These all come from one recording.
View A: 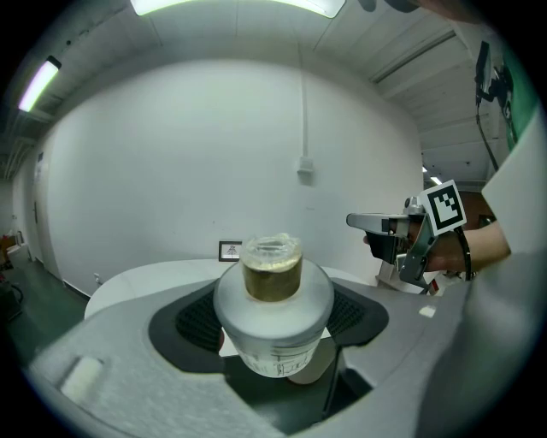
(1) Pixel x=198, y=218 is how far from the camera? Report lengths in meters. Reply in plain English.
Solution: Estimated at 0.674 meters.
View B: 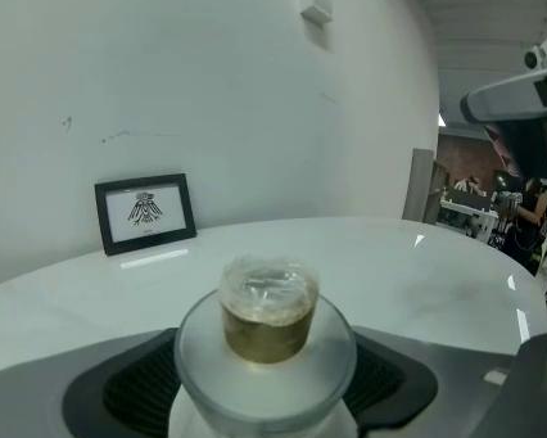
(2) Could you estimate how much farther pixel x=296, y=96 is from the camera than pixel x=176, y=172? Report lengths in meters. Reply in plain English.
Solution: The gap is 0.126 meters.
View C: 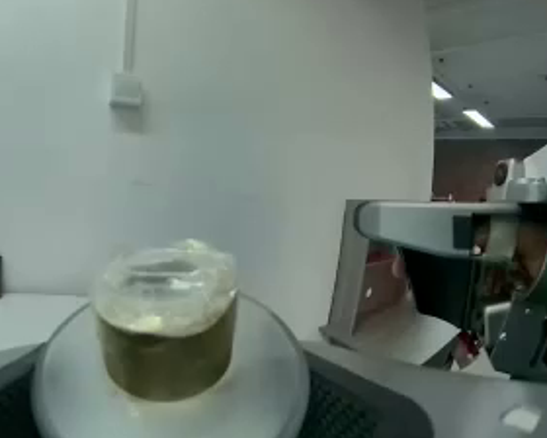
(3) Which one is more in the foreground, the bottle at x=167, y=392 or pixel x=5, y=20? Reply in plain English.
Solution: Should be the bottle at x=167, y=392.
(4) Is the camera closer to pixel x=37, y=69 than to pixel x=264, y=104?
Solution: Yep
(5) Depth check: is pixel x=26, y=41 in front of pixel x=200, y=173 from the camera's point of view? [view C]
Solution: Yep
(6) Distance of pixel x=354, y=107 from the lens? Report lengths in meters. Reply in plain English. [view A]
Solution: 0.819 meters or so.
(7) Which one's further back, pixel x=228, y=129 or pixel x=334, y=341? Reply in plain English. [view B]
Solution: Pixel x=228, y=129.
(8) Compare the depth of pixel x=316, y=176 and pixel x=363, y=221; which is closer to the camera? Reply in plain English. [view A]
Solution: Pixel x=363, y=221, I think.
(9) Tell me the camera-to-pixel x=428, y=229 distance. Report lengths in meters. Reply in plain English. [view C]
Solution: It's about 0.190 meters away.
